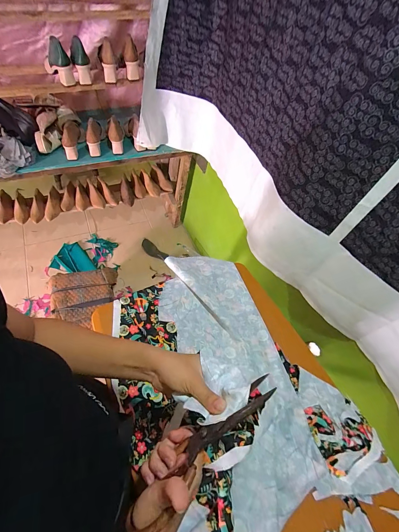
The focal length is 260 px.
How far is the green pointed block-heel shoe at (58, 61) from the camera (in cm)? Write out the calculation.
Edge pixels: (49, 37), (73, 86)
Physical size parallel to the image plane: about 20.2 cm
Size in the image = sqrt((73 - 49)^2 + (86 - 37)^2) = 55 px
Depth = focal length * physical size / size in the image = 260 * 20.2 / 55 = 95.5 cm
